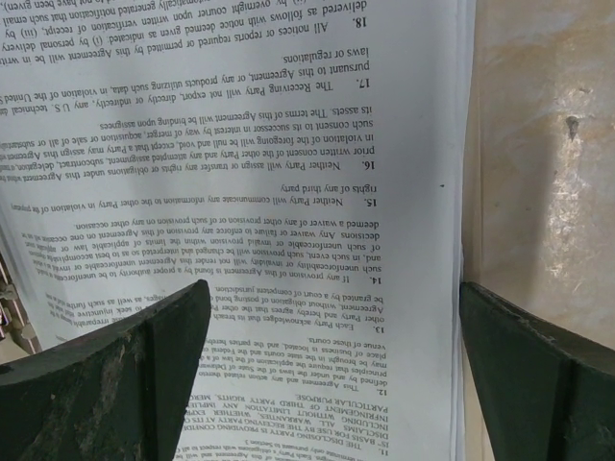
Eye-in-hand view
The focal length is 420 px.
Q: Is pixel [255, 158] or pixel [183, 312] the nearer one?
A: pixel [183, 312]
Q: Next: pixel [604, 276] or pixel [110, 313], which is closer to the camera?
A: pixel [604, 276]
Q: depth of pixel [568, 315]
Answer in inches. Leave out the unit.
A: 5.4
Q: distance camera pixel [519, 220]
Answer in inches. Leave out the unit.
A: 5.2
Q: Let me know the depth of pixel [605, 322]. Answer in inches. Leave out the unit.
A: 5.2
